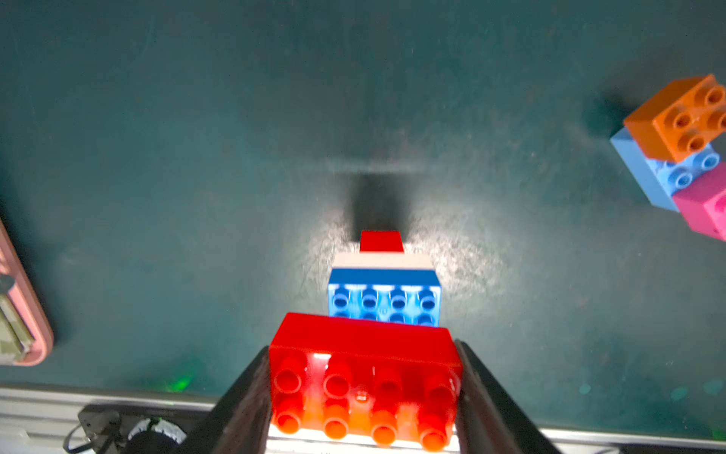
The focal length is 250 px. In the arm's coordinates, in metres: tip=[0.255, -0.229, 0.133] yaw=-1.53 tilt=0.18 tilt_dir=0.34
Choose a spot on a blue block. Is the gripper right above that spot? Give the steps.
Blue block: at (382, 290)
Spot straight below the gripper: (360, 365)
Gap right in the picture ≈ 0.010 m
Gap up in the picture ≈ 0.005 m
Picture right, in the arm's axes = (cos(yaw), sin(yaw)) = (cos(-1.53), sin(-1.53)) = (0.041, -0.999)
Picture up, in the arm's axes = (-sin(yaw), cos(yaw)) = (0.999, 0.041)
Move = gap right × picture right + gap up × picture up = 0.010 × (0.041, -0.999) + 0.005 × (0.999, 0.041) = (0.005, -0.010) m
Target = tip + move = (0.255, -0.229) + (0.005, -0.010) = (0.260, -0.239) m
Distance to move = √(0.005² + (-0.010)²) = 0.011 m
Lined up (within 0.02 m)? 0.011 < 0.02, so yes
